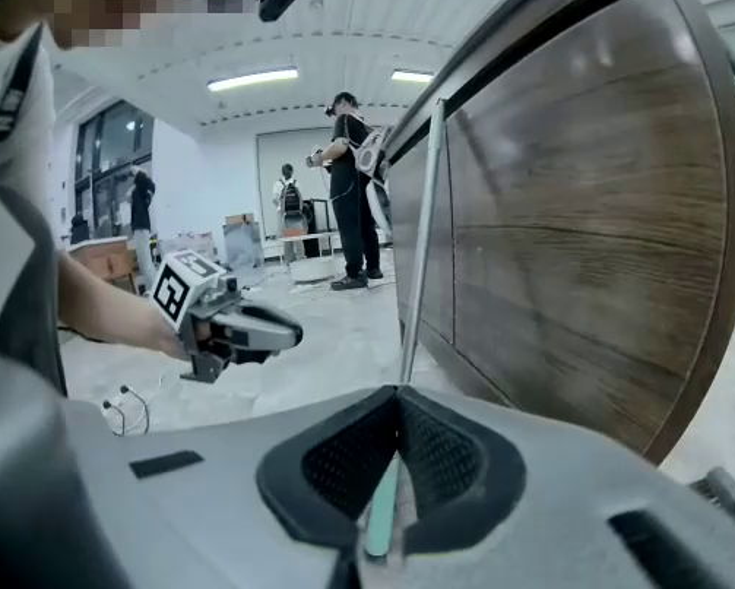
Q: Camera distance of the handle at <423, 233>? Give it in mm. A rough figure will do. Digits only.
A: 319
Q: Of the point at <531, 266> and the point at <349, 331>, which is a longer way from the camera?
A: point at <349, 331>
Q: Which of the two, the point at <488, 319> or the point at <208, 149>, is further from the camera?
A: point at <208, 149>
